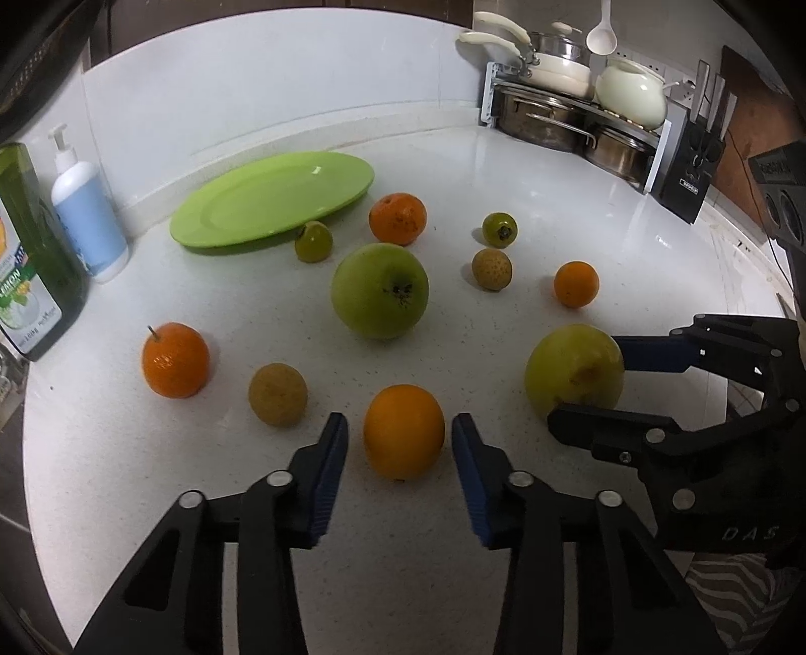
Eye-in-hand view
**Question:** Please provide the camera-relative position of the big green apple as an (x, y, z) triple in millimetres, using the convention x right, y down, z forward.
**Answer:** [-8, -24, 138]

